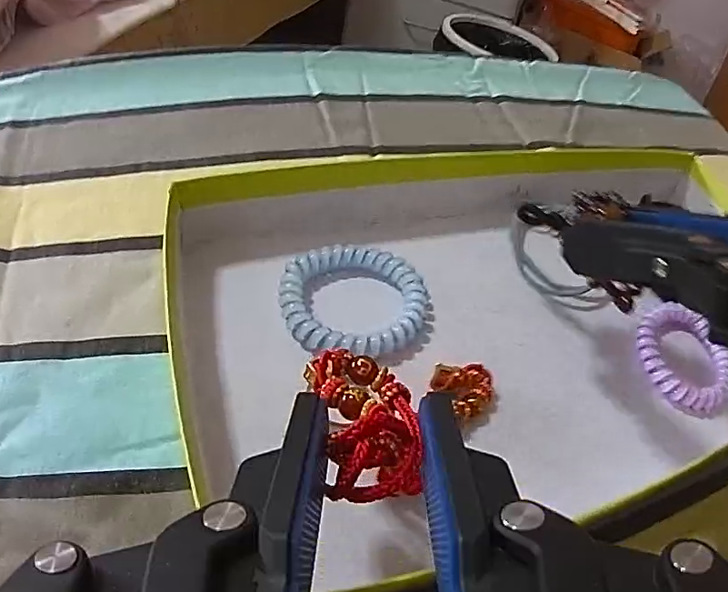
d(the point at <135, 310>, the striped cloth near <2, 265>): 67 millimeters
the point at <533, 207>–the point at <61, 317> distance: 209 millimeters
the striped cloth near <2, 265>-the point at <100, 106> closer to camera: the striped cloth near <2, 265>
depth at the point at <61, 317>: 186 millimeters
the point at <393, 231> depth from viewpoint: 236 millimeters
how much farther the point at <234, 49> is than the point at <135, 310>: 128 millimeters
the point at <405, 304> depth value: 207 millimeters
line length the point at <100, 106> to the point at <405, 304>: 205 millimeters
